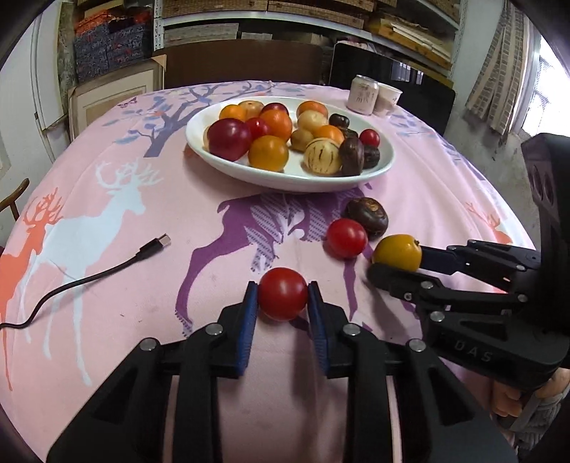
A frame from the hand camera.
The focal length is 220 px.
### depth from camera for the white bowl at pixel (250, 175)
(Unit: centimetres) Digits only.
16.4

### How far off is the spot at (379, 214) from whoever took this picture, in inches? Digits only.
6.8

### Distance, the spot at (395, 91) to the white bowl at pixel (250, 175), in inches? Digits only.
18.5

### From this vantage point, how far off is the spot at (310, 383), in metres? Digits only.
0.104

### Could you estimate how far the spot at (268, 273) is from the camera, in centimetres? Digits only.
12.0

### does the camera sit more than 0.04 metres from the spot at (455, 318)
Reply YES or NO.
YES

